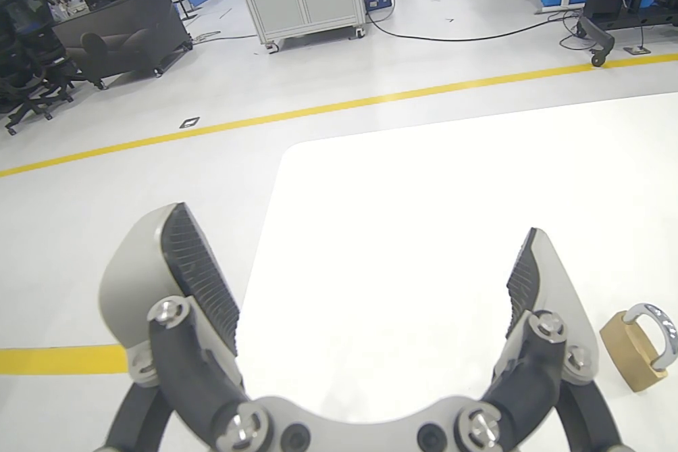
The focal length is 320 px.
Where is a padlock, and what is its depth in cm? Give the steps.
Location: (643, 348)
Endpoints: (626, 310), (662, 379)
Apparent size = √((662 − 626)² + (379 − 310)²) = 78 px
True size ≈ 4.5 cm
Distance = focal length × true size ÷ apparent size = 320 × 4.5 ÷ 78 = 18.5 cm
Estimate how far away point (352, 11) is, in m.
2.76
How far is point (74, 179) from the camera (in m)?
1.97
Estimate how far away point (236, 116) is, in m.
2.13
